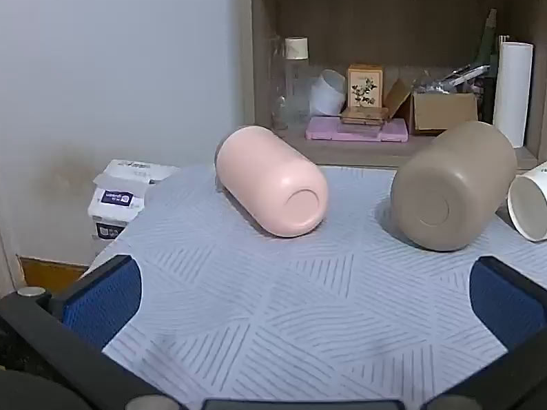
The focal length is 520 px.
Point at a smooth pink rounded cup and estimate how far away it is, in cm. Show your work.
Pixel: (272, 181)
Opposite edges: (244, 210), (300, 153)
Size in the image = sqrt((300 - 244)^2 + (210 - 153)^2) = 80 px
Real size: about 5.9 cm
Distance = focal length * real size / size in the image = 520 * 5.9 / 80 = 38.4 cm
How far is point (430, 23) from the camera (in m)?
0.981
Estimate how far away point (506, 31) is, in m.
0.918
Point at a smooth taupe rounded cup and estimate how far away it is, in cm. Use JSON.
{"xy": [452, 185], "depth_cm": 32.7}
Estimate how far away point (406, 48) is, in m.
1.003
